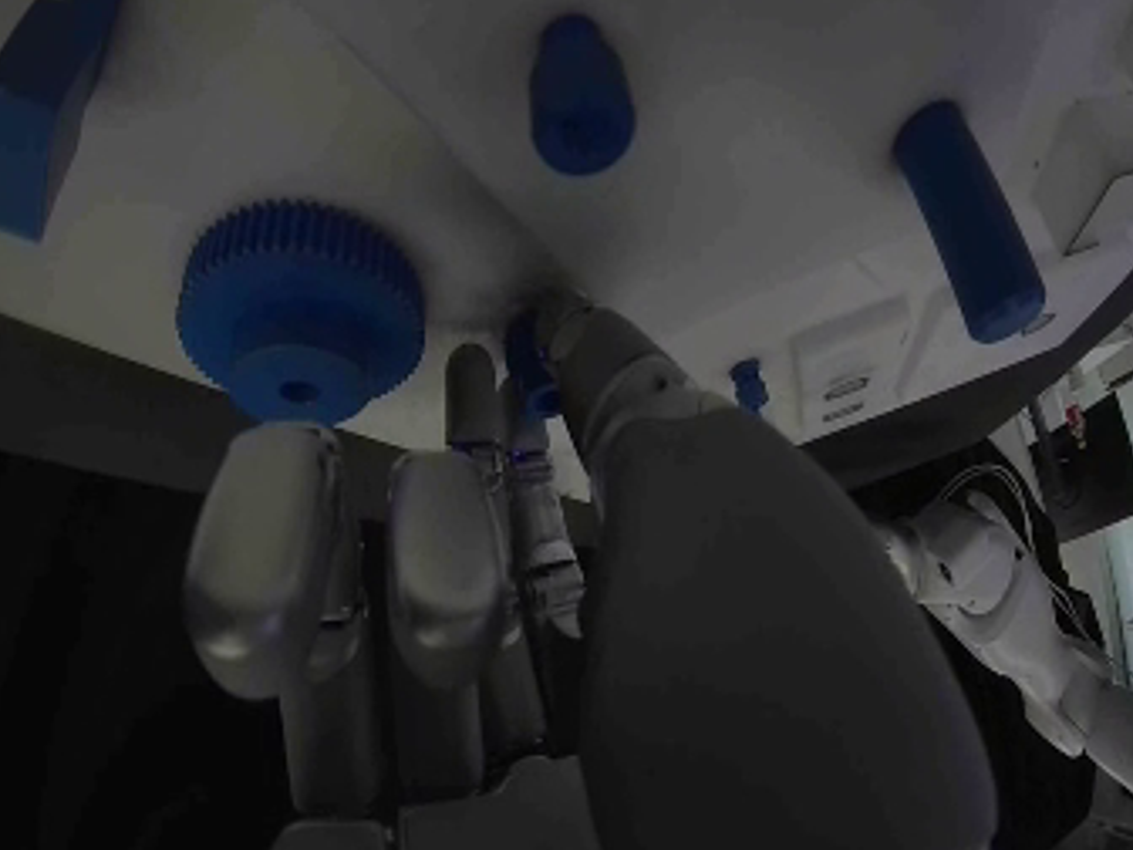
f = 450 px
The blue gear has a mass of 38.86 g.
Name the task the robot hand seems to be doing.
Picking up a blue part
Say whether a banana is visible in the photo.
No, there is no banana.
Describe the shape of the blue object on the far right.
It is a long, straight cylinder.
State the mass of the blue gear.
38.86 g
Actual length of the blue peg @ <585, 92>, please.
About 2 centimeters
